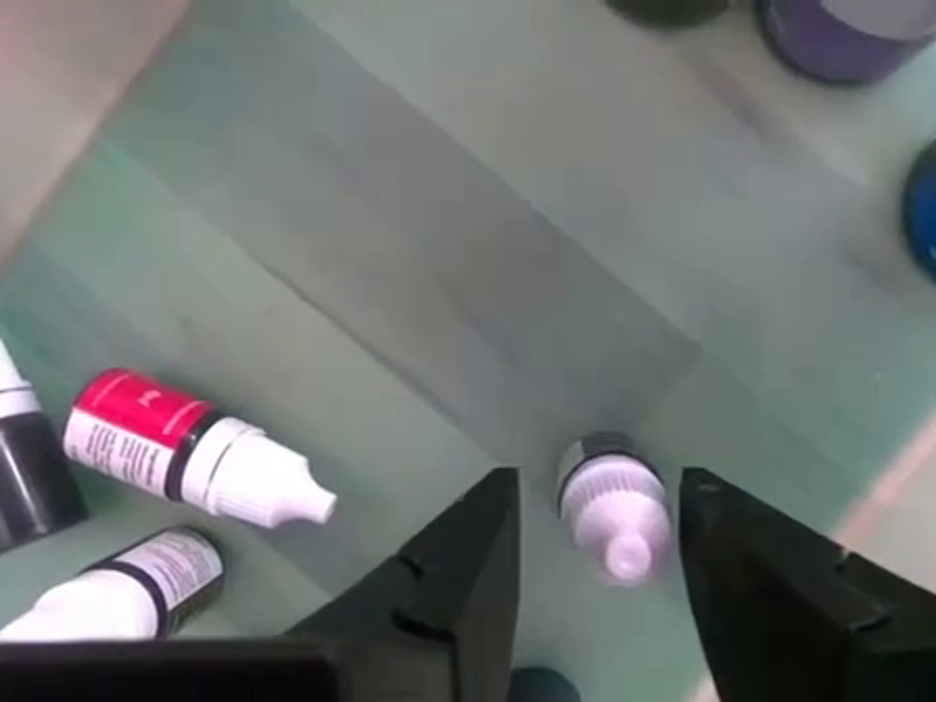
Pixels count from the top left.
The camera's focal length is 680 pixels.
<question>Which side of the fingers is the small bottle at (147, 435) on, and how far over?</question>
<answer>8.0cm to the left</answer>
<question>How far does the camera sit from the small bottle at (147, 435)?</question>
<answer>approximately 12.0cm</answer>
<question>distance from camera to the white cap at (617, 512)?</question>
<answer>approximately 9.7cm</answer>
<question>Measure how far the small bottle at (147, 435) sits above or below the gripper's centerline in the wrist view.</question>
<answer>0.4cm up</answer>
